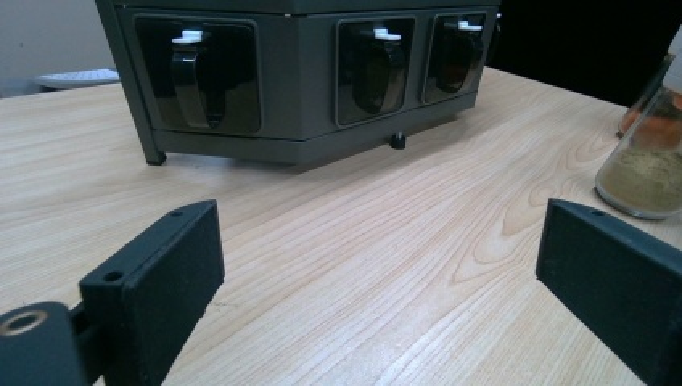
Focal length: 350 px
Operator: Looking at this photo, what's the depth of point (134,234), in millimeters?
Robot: 229
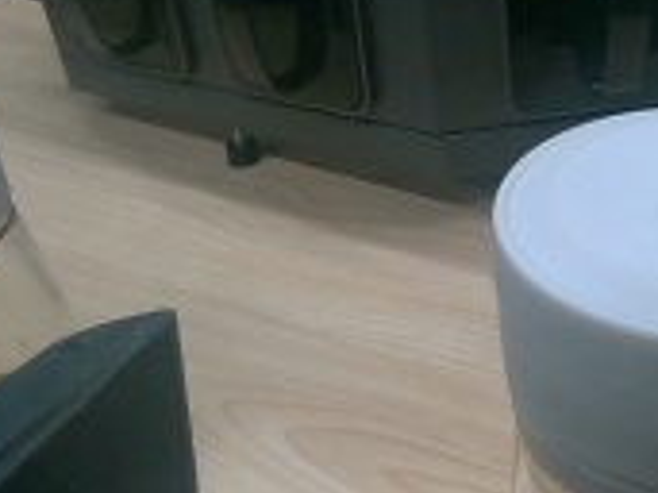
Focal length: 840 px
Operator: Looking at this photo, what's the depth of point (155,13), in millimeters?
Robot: 458
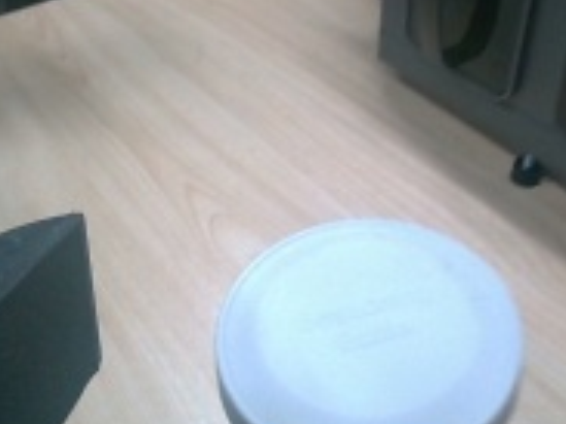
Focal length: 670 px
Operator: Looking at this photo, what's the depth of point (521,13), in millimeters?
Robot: 322
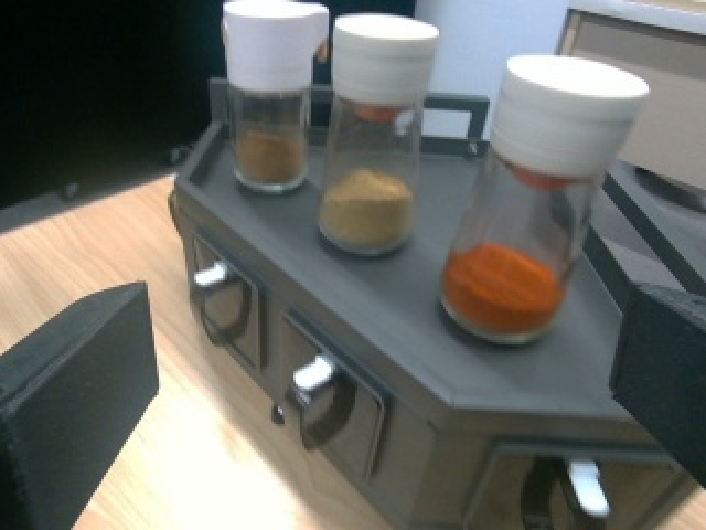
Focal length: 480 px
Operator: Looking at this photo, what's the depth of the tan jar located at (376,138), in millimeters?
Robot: 281
